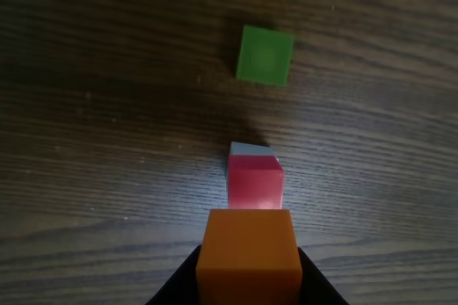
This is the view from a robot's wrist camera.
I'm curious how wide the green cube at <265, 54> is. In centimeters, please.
2.6
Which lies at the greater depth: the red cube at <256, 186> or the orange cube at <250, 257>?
red cube
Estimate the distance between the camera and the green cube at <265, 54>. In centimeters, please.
14.3
